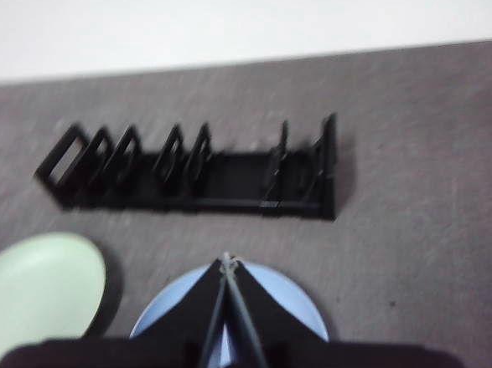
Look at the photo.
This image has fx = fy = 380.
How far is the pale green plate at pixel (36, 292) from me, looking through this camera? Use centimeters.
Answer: approximately 47.7 cm
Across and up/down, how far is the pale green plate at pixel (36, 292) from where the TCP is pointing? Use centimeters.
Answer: left by 24.4 cm and down by 21.5 cm
